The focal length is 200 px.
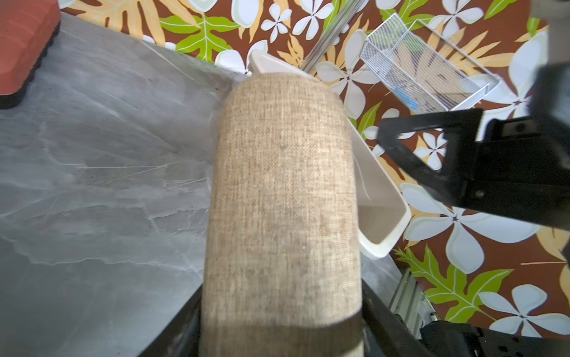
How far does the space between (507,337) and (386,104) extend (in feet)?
1.76

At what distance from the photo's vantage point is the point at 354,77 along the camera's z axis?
0.68 m

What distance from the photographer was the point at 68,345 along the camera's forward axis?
169mm

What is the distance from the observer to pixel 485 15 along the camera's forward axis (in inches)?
18.06

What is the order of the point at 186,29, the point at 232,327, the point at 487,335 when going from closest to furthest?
the point at 232,327 → the point at 487,335 → the point at 186,29

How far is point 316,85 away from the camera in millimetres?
88

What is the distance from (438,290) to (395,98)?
53.6 cm

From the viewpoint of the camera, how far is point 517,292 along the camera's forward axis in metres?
0.47

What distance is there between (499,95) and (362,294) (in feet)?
2.07

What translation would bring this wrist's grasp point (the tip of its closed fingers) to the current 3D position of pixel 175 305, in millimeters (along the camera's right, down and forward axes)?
(-123, 87, 131)

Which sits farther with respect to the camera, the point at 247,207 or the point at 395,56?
the point at 395,56

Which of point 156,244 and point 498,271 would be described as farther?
point 498,271

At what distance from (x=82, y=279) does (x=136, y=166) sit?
0.14 m

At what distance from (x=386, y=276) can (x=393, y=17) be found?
61.7 centimetres

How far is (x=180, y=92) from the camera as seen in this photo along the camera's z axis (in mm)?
412

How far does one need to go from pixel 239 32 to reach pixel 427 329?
746 mm

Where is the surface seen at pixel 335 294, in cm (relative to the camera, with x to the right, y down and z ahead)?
(1.7, 3.7, 6.7)

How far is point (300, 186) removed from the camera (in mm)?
72

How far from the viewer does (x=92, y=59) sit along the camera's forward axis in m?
0.33

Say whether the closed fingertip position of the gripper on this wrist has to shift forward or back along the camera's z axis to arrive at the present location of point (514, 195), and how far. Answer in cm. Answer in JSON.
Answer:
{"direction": "forward", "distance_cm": 2.7}

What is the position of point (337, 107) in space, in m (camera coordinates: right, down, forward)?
(0.024, -0.029, 0.090)

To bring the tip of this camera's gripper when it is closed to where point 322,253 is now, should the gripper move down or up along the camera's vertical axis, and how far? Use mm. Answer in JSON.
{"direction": "up", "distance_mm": 26}

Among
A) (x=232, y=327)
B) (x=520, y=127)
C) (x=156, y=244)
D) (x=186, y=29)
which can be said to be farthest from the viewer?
(x=186, y=29)

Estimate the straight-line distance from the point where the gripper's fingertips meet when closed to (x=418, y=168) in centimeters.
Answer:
11.9

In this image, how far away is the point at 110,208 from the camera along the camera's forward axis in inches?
9.33

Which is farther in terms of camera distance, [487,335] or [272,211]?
[487,335]

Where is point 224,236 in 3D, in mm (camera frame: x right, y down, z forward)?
(-20, 20, 70)
